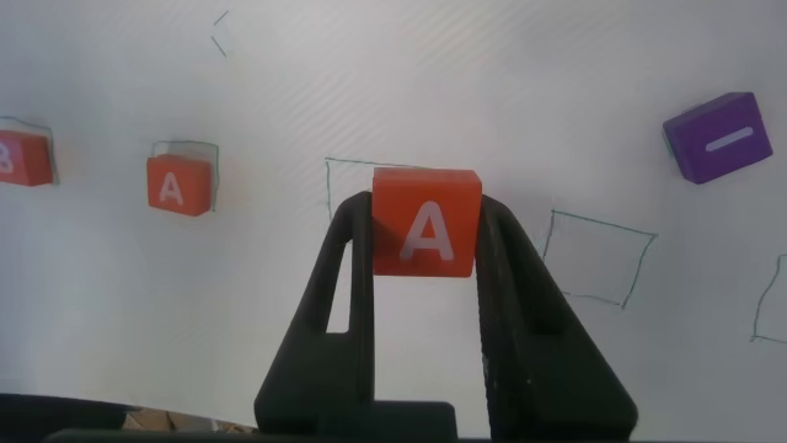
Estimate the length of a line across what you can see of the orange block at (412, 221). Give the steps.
Actual span ≈ 2.9 cm
Edges: (374, 220), (477, 224)
Span in pixels = √((477 − 374)² + (224 − 220)²) = 103 px
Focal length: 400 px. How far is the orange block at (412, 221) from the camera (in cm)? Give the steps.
Distance = focal length × actual span ÷ span in pixels = 400 × 2.9 ÷ 103 = 11.3 cm
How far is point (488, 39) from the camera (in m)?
0.19
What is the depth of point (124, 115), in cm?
23.0
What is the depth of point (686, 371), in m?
0.22
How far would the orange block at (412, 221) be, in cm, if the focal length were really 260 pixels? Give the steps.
Distance = focal length × actual span ÷ span in pixels = 260 × 2.9 ÷ 103 = 7.3 cm
